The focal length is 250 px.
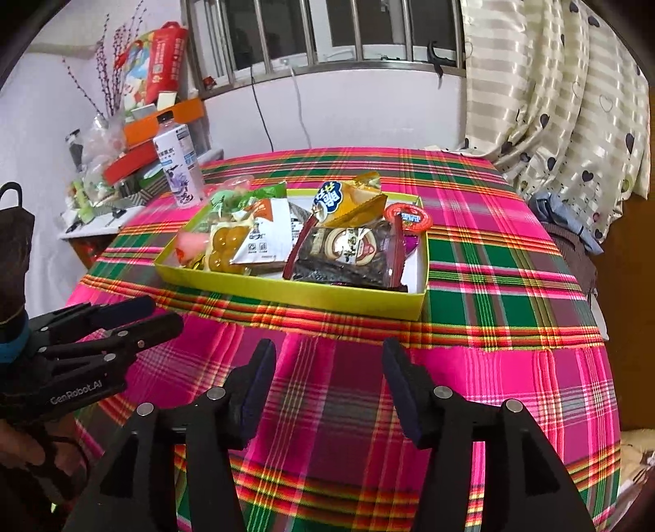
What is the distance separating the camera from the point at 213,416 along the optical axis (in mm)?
64

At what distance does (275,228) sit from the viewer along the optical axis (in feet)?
0.687

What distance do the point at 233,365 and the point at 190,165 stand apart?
0.352m

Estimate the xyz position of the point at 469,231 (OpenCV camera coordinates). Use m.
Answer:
(0.173, -0.057, 0.268)

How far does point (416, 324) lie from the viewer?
0.190m

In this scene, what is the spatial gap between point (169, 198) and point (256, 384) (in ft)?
1.796

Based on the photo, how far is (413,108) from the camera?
0.563m

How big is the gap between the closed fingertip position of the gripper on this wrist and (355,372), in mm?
54

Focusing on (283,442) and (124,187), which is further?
(124,187)

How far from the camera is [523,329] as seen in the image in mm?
168

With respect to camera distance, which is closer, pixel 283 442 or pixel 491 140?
pixel 283 442

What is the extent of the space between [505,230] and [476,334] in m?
0.180

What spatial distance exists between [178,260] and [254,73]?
0.706m

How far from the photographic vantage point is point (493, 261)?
0.750ft

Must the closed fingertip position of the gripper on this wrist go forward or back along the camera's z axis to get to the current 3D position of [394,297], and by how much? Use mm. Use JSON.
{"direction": "forward", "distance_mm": 46}

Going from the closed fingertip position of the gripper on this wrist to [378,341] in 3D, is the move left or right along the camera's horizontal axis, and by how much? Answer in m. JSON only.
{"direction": "right", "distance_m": 0.038}

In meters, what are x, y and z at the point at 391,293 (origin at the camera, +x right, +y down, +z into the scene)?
(0.045, 0.011, 0.173)

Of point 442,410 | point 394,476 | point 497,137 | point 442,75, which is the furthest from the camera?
point 442,75

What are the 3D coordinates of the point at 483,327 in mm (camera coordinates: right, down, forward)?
(130, 41, 178)

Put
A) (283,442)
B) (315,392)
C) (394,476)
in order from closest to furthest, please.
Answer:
(394,476), (283,442), (315,392)

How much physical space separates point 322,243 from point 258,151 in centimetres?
74.1

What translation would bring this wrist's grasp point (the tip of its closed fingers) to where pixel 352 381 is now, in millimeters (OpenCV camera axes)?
(17, 35, 36)

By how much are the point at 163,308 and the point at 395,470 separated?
0.858ft

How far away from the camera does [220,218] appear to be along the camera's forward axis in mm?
273

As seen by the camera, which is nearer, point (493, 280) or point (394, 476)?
point (394, 476)

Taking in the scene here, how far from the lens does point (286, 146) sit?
74.0 centimetres

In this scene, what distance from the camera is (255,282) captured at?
20.2 centimetres
